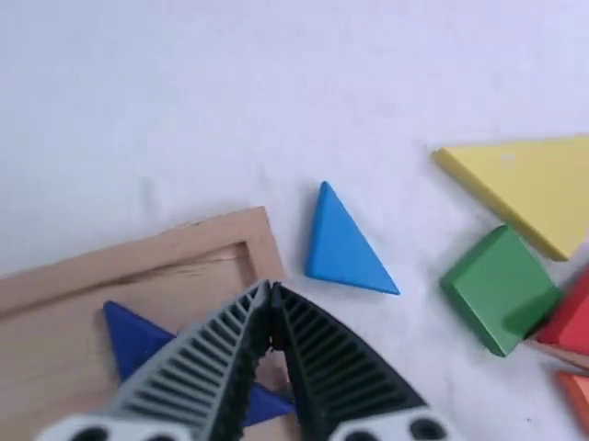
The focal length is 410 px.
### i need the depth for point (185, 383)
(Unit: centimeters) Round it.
I'd estimate 9 centimeters.

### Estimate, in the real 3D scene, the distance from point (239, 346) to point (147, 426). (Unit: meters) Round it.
About 0.03 meters.

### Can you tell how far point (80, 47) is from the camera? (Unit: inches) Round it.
5 inches, roughly.

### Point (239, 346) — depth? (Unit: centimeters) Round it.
10 centimeters.

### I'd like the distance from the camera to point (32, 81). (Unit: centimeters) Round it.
Around 14 centimeters.

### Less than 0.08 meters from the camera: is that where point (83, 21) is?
no

